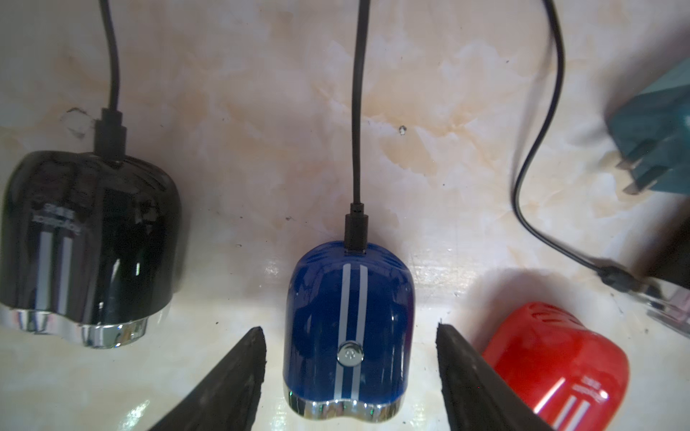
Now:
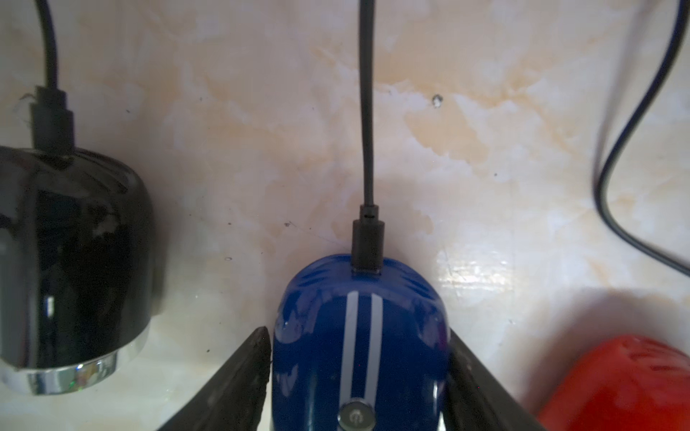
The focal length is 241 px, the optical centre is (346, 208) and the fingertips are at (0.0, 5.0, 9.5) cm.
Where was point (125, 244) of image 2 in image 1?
[162, 231]
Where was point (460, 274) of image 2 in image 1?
[419, 258]
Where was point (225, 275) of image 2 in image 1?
[235, 259]
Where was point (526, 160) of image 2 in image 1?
[465, 175]
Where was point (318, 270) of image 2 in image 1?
[319, 252]
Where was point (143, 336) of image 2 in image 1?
[167, 307]
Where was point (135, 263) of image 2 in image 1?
[167, 247]
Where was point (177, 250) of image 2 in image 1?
[196, 239]
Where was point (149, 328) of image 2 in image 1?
[171, 301]
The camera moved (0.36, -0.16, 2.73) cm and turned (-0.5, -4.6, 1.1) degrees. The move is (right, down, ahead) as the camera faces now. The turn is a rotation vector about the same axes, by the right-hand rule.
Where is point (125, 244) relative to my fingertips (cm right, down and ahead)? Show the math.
Match in image 1: (162, 231)
Lens distortion: small
With the camera's turn undone = (162, 231) rotated by (0.5, 4.6, -1.1) degrees = (191, 231)
Parallax in x = 191 − 125 = 66 px
Pixels from centre = 191 − 346 = -155 px
Depth = (focal length × move right − pixels from centre × move ahead) ÷ parallax = (241 × 0.36 − (-155) × 2.73) ÷ 66 = (86.76 − (-423.15)) ÷ 66 = 509.91 ÷ 66 = 7.7 cm
Right of the camera = (x − centre x) × depth ÷ focal length = (125 − 346) × 7.7 ÷ 241 = -7.1 cm
Down from the camera = (y − centre y) × depth ÷ focal length = (244 − 208) × 7.7 ÷ 241 = 1.2 cm
Offset = (right, down, depth) − fingertips = (-7.1, 1.2, 7.7) − (0.0, 5.0, 9.5) = (-7.1, -3.8, -1.8) cm
Between the fingers? no
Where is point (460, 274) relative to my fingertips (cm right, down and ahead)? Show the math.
Match in image 1: (419, 258)
Lens distortion: small
With the camera's turn undone = (419, 258) rotated by (0.5, 4.6, -1.1) degrees = (442, 256)
Parallax in x = 442 − 460 = -18 px
Pixels from centre = 442 − 346 = 96 px
Depth = (focal length × move right − pixels from centre × move ahead) ÷ parallax = (241 × 0.36 − 96 × 2.73) ÷ (-18) = (86.76 − 262.08) ÷ (-18) = -175.32 ÷ (-18) = 9.7 cm
Right of the camera ≈ 4.6 cm
Down from the camera ≈ 2.5 cm
Offset = (right, down, depth) − fingertips = (4.6, 2.5, 9.7) − (0.0, 5.0, 9.5) = (4.6, -2.5, 0.2) cm
Between the fingers? no
